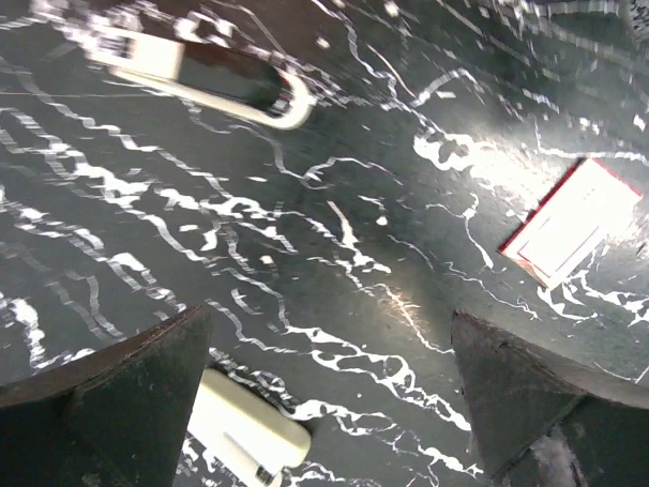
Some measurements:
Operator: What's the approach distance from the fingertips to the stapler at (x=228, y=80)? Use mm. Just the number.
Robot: 163
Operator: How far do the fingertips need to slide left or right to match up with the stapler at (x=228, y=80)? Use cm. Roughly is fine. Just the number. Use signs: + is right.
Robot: -6
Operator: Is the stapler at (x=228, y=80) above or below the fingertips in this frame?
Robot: above
